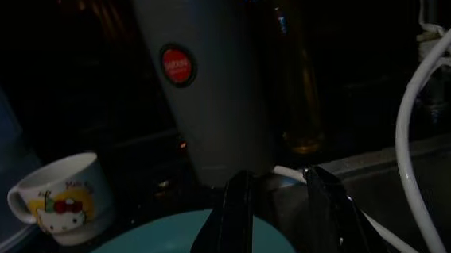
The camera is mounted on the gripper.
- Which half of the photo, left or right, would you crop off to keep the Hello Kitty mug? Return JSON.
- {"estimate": "right"}
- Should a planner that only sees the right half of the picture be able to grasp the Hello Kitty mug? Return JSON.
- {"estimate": "no"}
